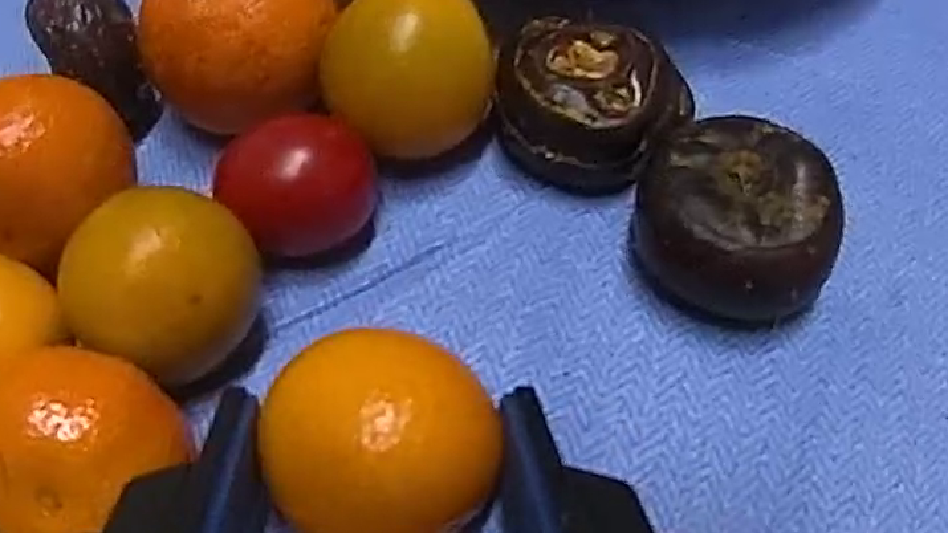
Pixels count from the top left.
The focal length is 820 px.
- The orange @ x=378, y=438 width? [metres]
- 0.034 metres
